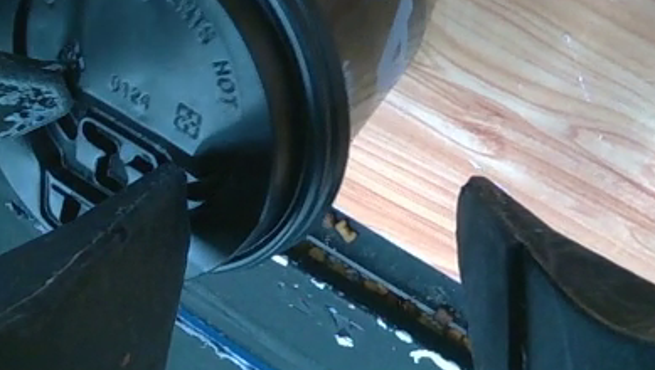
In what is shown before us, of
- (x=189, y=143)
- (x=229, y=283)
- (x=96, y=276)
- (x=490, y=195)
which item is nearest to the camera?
(x=96, y=276)

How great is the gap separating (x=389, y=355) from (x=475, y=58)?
5.28 inches

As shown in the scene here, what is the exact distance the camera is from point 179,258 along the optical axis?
0.14 meters

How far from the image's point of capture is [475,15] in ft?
0.71

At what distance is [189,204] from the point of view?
150 mm

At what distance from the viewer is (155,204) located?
0.12m

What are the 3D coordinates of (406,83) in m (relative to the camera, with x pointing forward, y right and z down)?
(0.238, 0.026, -0.034)

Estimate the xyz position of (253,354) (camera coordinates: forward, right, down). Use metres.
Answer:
(0.337, -0.033, 0.075)

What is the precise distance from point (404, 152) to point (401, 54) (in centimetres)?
6.2

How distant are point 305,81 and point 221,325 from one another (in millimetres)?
222

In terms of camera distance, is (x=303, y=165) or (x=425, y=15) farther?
(x=425, y=15)

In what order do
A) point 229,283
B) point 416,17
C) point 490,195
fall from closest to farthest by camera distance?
1. point 490,195
2. point 416,17
3. point 229,283

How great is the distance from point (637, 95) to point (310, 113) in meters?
0.12

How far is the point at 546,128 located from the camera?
22.3 centimetres

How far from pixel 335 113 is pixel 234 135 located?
0.065ft

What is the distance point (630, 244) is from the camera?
0.23 metres

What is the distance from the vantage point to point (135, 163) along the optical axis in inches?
6.10

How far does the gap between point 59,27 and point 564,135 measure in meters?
0.15

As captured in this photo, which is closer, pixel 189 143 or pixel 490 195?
pixel 490 195

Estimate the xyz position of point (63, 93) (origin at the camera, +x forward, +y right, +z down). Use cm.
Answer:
(15.4, -5.6, -2.0)

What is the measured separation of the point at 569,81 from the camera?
0.697ft

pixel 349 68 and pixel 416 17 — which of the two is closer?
pixel 349 68

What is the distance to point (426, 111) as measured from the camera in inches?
9.43
